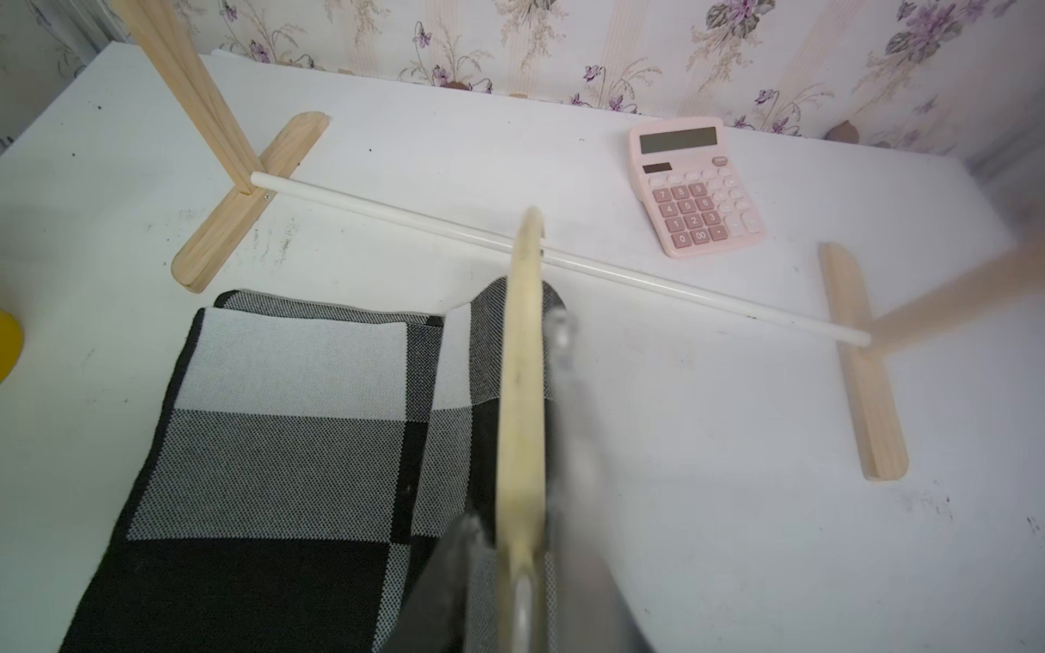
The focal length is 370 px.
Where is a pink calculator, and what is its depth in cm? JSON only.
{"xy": [687, 184], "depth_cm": 39.5}
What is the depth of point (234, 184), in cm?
36.9
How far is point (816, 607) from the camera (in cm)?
24.7
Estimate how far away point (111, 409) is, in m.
0.269
